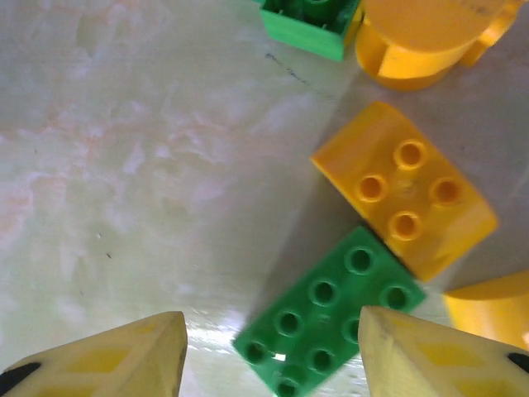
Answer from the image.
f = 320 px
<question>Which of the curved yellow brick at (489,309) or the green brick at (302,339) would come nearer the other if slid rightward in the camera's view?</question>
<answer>the green brick</answer>
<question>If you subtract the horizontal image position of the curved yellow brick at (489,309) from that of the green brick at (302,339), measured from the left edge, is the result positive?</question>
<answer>no</answer>
